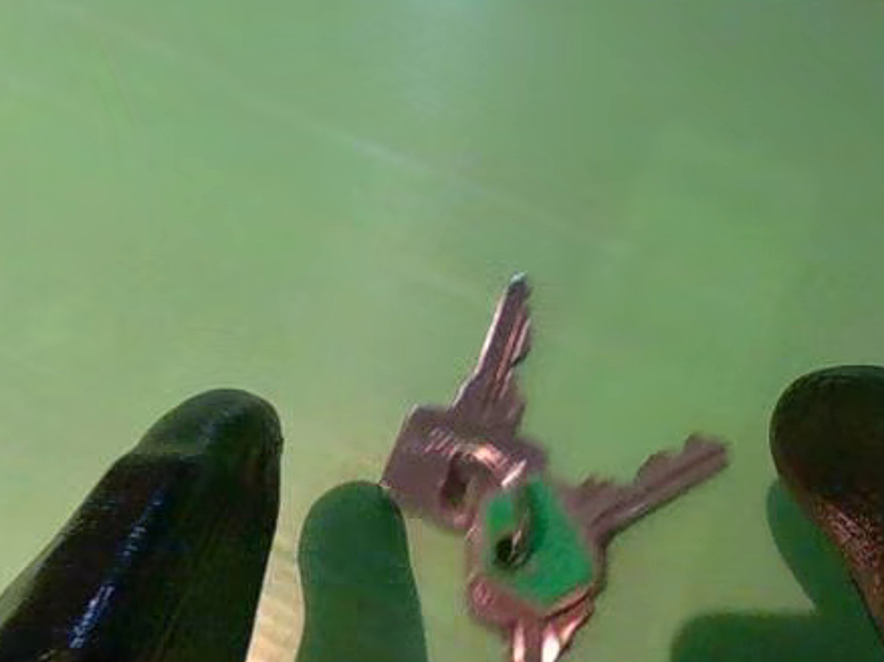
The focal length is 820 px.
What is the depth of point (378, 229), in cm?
14.9
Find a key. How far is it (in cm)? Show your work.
Location: (461, 453)
Edges: (458, 390), (545, 456)
Span in pixels = sqrt((545 - 458)**2 + (456 - 390)**2) = 109 px
True span ~ 1.8 cm
Distance from the camera = focal length * true span / span in pixels = 820 * 1.8 / 109 = 13.5 cm
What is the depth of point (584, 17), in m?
0.18
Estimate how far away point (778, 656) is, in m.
0.12
